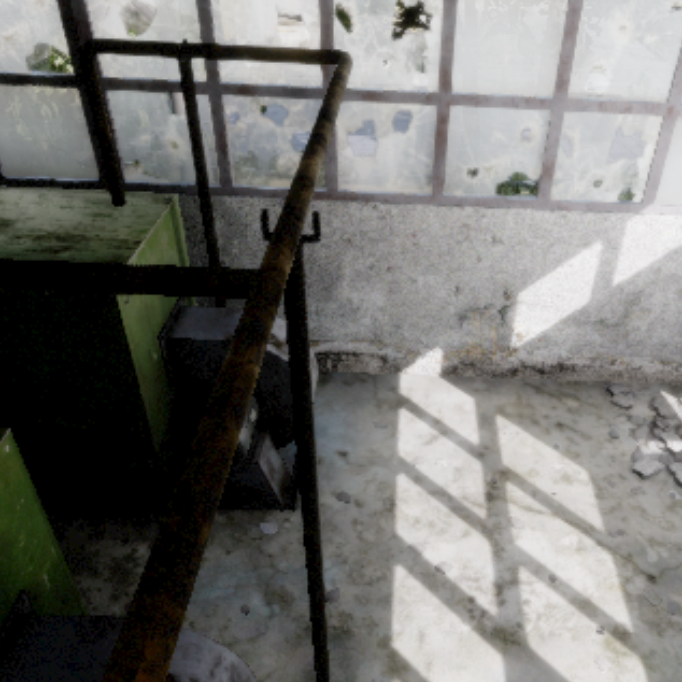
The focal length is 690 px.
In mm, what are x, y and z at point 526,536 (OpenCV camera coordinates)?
(2108, 2226, 7444)

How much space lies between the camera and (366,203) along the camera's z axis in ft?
28.7

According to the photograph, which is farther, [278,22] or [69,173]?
[278,22]

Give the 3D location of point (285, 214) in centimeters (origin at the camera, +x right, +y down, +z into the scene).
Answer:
(-26, -61, 353)

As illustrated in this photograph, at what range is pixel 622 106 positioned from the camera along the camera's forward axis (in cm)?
785

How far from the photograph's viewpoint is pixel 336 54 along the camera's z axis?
259 inches

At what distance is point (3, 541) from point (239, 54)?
180 inches

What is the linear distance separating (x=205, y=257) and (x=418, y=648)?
5.61 metres

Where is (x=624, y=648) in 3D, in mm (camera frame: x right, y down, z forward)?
(2777, 3008, 6216)

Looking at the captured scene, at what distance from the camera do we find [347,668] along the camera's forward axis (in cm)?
622

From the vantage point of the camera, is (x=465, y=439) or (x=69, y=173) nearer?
(x=465, y=439)

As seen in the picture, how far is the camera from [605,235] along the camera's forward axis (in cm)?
864

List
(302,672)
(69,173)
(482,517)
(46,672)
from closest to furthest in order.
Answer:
(46,672) → (302,672) → (482,517) → (69,173)

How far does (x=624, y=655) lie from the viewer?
6.16m

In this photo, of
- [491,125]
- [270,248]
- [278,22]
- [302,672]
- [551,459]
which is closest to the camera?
[270,248]

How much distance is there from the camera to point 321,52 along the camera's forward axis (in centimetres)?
660

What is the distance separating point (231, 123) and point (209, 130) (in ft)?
2.58

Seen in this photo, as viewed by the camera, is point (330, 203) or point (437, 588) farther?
point (330, 203)

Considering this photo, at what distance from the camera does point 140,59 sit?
2674 cm

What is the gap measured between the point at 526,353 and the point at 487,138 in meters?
11.6

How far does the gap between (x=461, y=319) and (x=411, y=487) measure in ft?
8.54

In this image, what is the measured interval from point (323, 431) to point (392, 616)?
117 inches

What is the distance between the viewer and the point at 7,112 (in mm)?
21030
